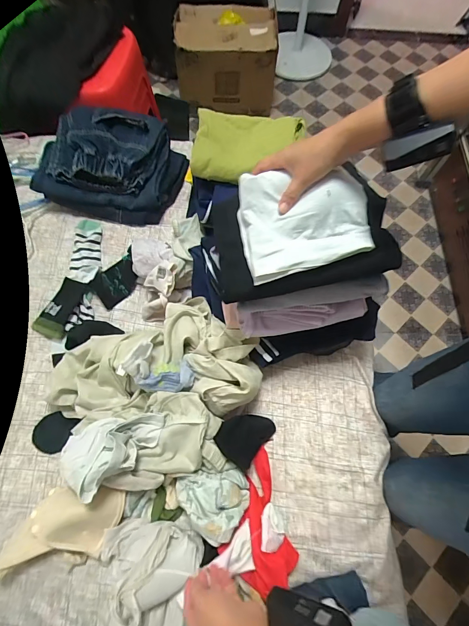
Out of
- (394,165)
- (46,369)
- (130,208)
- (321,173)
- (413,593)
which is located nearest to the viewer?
(394,165)

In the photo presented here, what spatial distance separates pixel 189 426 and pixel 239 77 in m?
1.58

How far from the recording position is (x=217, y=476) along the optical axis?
563 millimetres

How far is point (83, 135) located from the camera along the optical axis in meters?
0.75

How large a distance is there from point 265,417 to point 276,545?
0.20m

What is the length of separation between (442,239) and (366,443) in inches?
44.48

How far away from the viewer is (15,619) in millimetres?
515

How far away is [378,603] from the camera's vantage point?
1.827ft

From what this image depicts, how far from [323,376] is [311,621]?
44.6 centimetres

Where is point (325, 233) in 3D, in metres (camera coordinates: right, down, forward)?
(0.125, -0.109, 0.456)

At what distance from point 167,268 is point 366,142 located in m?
0.39

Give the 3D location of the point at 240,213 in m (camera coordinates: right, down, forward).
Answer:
(0.008, -0.143, 0.477)

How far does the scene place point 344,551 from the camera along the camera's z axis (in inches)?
22.69

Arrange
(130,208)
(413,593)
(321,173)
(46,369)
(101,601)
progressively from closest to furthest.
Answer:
(321,173), (101,601), (46,369), (130,208), (413,593)

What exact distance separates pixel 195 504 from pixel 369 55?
7.783 feet

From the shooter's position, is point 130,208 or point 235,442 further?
point 130,208

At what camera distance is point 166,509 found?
56.1 cm

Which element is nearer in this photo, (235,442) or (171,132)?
(235,442)

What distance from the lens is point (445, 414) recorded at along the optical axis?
54.4cm

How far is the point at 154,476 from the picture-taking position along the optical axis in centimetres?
52.8

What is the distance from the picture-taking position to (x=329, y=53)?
1965 millimetres

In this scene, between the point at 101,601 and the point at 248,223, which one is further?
the point at 101,601

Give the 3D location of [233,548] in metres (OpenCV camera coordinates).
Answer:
(-0.001, 0.371, 0.524)
